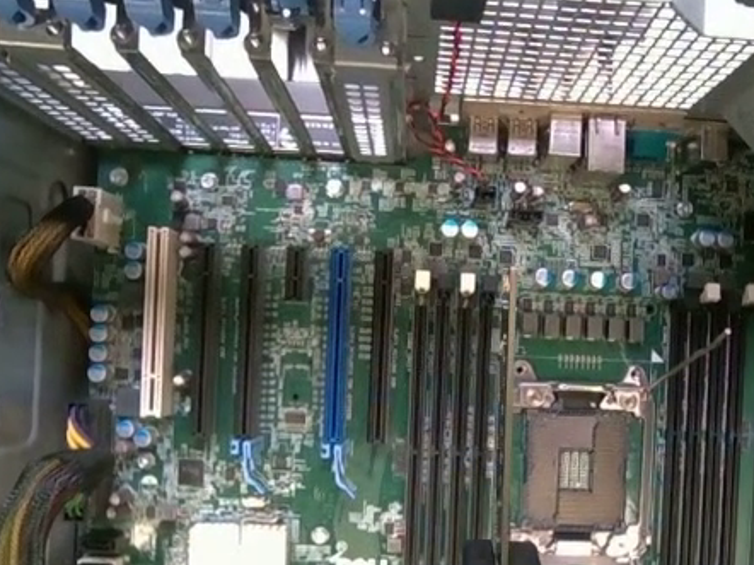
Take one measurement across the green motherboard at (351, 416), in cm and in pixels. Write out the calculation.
Actual size ≈ 26.0 cm
Edge pixels: (114, 426), (663, 405)
Size in pixels = √((663 − 114)² + (426 − 405)²) = 549 px
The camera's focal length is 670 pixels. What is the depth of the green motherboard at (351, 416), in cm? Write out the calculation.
Distance = focal length × actual size / size in pixels = 670 × 26.0 / 549 = 31.7 cm
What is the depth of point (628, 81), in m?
0.261
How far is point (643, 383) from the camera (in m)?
0.328
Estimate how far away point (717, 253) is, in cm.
33.0
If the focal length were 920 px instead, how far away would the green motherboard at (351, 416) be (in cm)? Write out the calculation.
Distance = focal length × actual size / size in pixels = 920 × 26.0 / 549 = 43.6 cm
